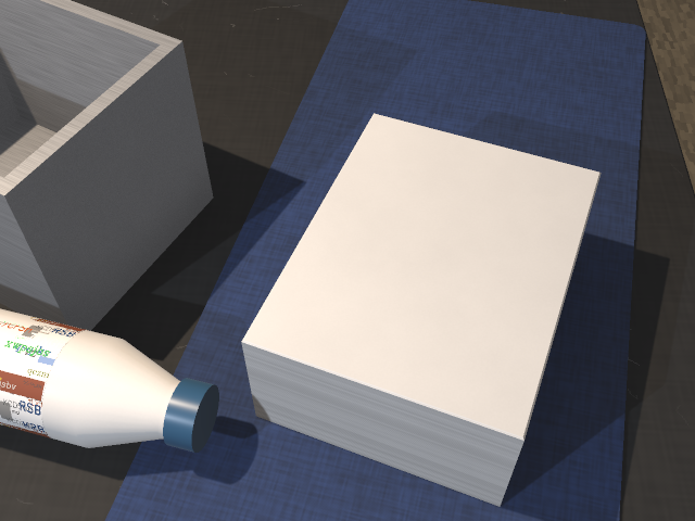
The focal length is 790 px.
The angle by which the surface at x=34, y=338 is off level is 13 degrees.
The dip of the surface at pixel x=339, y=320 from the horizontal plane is 0 degrees.
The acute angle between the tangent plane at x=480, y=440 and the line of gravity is 0 degrees.
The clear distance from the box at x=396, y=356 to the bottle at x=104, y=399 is 1.5 cm.
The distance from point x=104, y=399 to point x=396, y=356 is 12.4 cm.
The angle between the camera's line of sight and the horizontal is 51 degrees.
